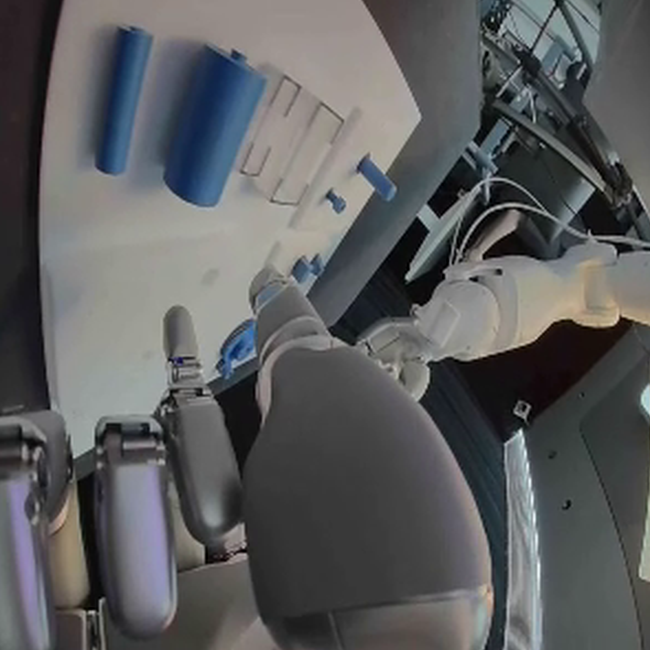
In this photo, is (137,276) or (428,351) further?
(428,351)

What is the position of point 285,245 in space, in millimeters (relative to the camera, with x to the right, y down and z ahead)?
(-40, -68, 313)

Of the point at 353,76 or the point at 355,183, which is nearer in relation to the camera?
the point at 353,76

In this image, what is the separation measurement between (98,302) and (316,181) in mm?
204

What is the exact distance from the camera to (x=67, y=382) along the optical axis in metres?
0.159

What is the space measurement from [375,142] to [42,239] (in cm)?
30.8

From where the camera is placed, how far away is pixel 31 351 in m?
0.120

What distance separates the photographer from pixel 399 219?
0.648 metres

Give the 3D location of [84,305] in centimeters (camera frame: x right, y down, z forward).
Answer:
(-14.3, -1.5, 14.0)

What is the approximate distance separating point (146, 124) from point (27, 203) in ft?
0.203

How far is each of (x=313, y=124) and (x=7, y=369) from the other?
0.234 metres

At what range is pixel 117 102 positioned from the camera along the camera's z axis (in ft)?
0.274

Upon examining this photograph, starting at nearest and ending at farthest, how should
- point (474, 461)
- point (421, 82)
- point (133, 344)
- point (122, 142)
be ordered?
point (122, 142), point (133, 344), point (421, 82), point (474, 461)

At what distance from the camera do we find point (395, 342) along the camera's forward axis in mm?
464

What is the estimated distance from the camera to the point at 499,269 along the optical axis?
0.421 metres

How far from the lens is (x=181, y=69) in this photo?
10.9 centimetres

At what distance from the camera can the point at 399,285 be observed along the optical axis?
244.8cm

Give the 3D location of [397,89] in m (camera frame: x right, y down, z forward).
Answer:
(0.082, -0.191, 0.274)

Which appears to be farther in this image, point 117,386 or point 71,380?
point 117,386

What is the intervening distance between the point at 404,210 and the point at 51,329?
63.0 cm

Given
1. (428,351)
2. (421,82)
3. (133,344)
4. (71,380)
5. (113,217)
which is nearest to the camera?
(113,217)

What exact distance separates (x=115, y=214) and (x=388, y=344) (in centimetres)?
40.5

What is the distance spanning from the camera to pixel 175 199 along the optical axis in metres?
0.157
